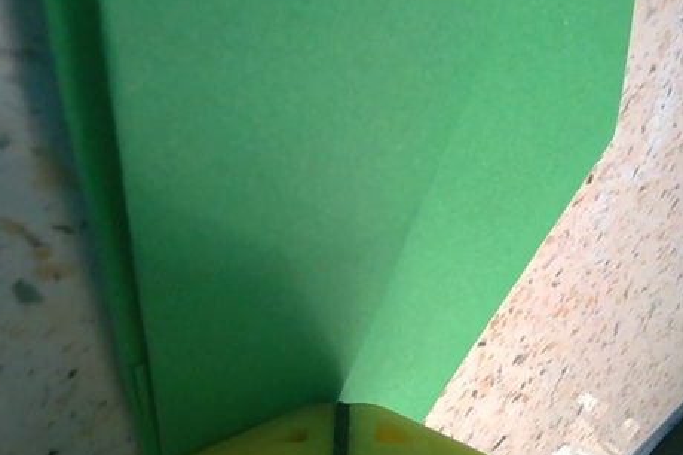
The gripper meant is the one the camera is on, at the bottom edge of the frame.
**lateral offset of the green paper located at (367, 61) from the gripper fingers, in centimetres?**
0.3 centimetres to the right or so.

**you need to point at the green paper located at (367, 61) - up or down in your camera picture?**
Direction: up.

